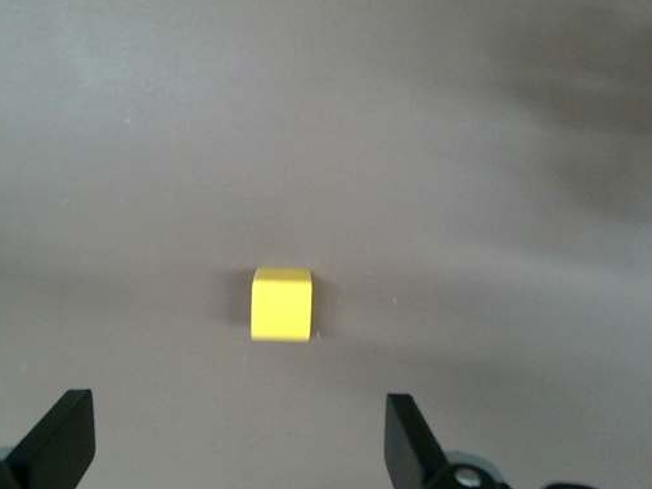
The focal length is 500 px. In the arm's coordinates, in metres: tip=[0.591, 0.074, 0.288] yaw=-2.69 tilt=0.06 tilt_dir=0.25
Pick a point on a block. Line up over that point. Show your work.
Block: pixel (280, 290)
Spot straight below the gripper: (281, 257)
Error right in the image ~ 0.001 m
Error up in the image ~ -0.019 m
Image right, in the arm's axes = (cos(yaw), sin(yaw)) = (cos(-2.69), sin(-2.69)) = (-0.900, -0.436)
Image up, in the arm's axes = (-sin(yaw), cos(yaw)) = (0.436, -0.900)
Move = error right * image right + error up * image up = 0.001 * (-0.900, -0.436) + (-0.019) * (0.436, -0.900) = (-0.009, 0.017) m
New position = tip + move = (0.591, 0.074) + (-0.009, 0.017) = (0.582, 0.091) m
Distance to move = sqrt((-0.009)**2 + 0.017**2) = 0.019 m
Already lined up (within 0.02 m)? 0.019 < 0.02, so yes
